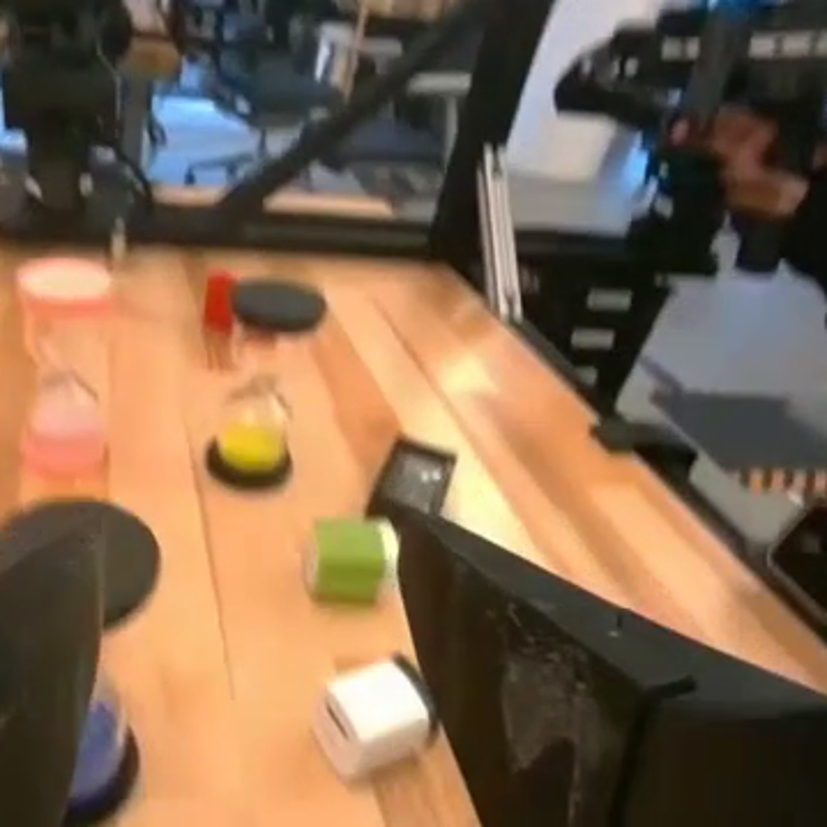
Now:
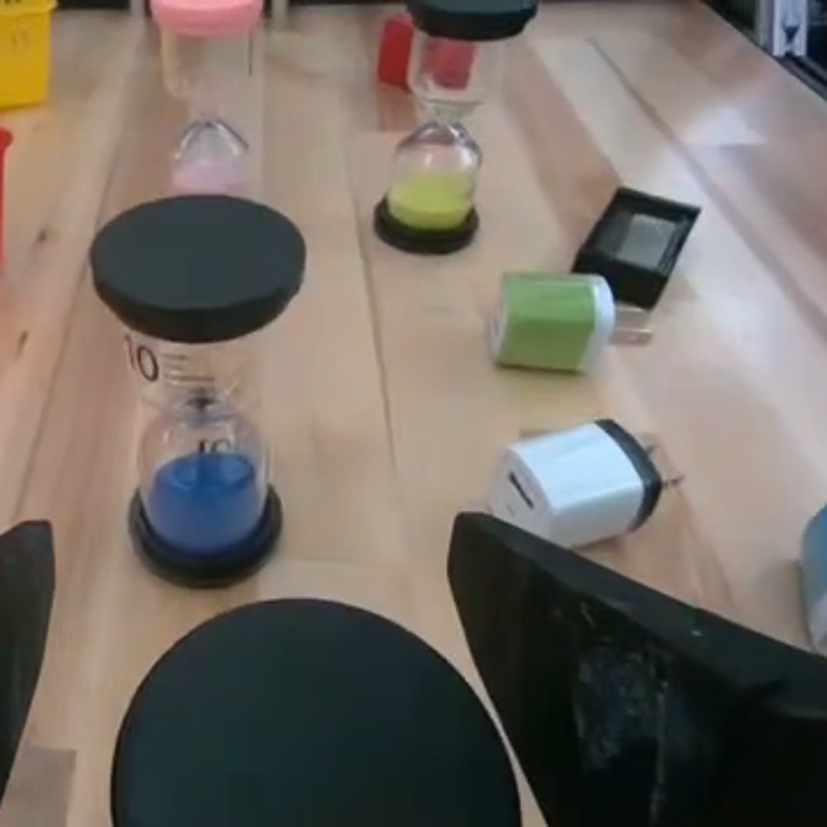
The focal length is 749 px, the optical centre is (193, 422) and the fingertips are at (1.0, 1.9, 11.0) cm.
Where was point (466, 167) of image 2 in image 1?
[279, 421]
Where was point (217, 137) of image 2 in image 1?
[72, 389]
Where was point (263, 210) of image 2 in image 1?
[126, 517]
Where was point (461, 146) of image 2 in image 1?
[275, 403]
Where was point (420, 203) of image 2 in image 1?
[244, 451]
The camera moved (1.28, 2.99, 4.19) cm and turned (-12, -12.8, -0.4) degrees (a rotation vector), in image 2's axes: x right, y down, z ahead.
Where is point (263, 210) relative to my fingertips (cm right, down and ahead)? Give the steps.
In image 1: (126, 517)
Lens distortion: small
With the camera's turn undone = (126, 517) rotated by (12, 12.8, 0.4) degrees = (295, 359)
Disparity in y = 359 - 210 = 149 px
Pixels from centre = 359 - 422 = -63 px
Depth = (focal length × move down - pixels from centre × move ahead) / disparity = (749 × 2.99 - (-63) × 4.19) / 149 = (2239.51 - (-263.97)) / 149 = 2503.48 / 149 = 16.8 cm
Right of the camera = (x - centre x) × depth / focal length = (263 - 193) × 16.8 / 749 = 1.6 cm
Down from the camera = (y - centre y) × depth / focal length = (210 - 422) × 16.8 / 749 = -4.8 cm
From the fingertips = (right, down, depth) - fingertips = (1.6, -4.8, 16.8) - (1.0, 1.9, 11.0) = (0.6, -6.7, 5.8) cm
Is that point where the fingertips would close? no
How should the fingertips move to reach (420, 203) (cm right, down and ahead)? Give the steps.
In image 1: (244, 451)
Lens distortion: small
With the camera's turn undone = (244, 451) rotated by (12, 12.8, 0.4) degrees = (421, 291)
Disparity in y = 291 - 203 = 88 px
Pixels from centre = 291 - 422 = -131 px
Depth = (focal length × move down - pixels from centre × move ahead) / disparity = (749 × 2.99 - (-131) × 4.19) / 88 = (2239.51 - (-548.89)) / 88 = 2788.4 / 88 = 31.7 cm
Right of the camera = (x - centre x) × depth / focal length = (420 - 193) × 31.7 / 749 = 9.6 cm
Down from the camera = (y - centre y) × depth / focal length = (203 - 422) × 31.7 / 749 = -9.3 cm
From the fingertips = (right, down, depth) - fingertips = (9.6, -9.3, 31.7) - (1.0, 1.9, 11.0) = (8.6, -11.2, 20.7) cm
Is that point where the fingertips would close? no
